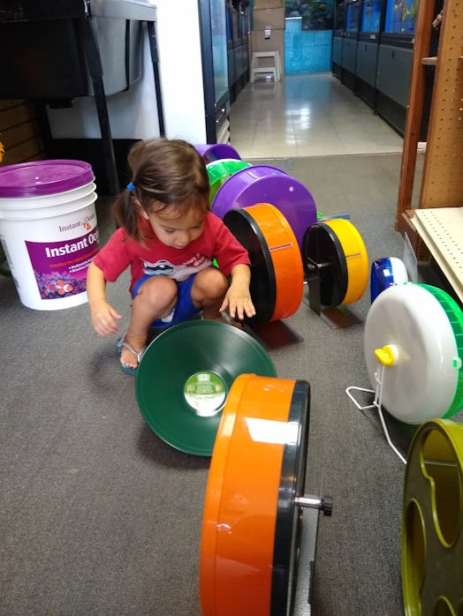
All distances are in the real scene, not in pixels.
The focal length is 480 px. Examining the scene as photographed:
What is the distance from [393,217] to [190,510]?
1.56m

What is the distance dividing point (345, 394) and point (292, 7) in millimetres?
9253

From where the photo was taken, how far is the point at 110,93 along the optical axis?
1.86m

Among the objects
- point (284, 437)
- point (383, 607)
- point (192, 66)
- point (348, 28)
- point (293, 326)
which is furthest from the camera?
point (348, 28)

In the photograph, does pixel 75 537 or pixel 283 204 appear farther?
pixel 283 204

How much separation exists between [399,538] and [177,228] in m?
0.65

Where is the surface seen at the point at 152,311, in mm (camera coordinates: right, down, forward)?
(-182, 9, 1099)

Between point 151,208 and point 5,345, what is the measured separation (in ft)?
2.17

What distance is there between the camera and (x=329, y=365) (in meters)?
1.14

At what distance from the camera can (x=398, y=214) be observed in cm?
183

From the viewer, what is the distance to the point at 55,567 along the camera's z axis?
28.9 inches

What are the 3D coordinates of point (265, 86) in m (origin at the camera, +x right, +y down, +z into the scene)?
(0.51, -3.32, 7.15)

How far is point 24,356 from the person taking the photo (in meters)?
1.23

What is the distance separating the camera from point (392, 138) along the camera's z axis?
340 cm

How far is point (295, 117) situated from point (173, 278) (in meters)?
3.68

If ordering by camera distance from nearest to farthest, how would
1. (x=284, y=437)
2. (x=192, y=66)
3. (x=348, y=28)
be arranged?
1. (x=284, y=437)
2. (x=192, y=66)
3. (x=348, y=28)

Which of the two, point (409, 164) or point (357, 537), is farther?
point (409, 164)

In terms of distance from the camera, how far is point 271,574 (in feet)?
1.62

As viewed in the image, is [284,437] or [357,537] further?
[357,537]

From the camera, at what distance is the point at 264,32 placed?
313 inches

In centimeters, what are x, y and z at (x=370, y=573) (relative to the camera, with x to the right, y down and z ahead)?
(20, 39, 70)

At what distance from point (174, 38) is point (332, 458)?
215 centimetres

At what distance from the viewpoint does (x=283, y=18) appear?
7996mm
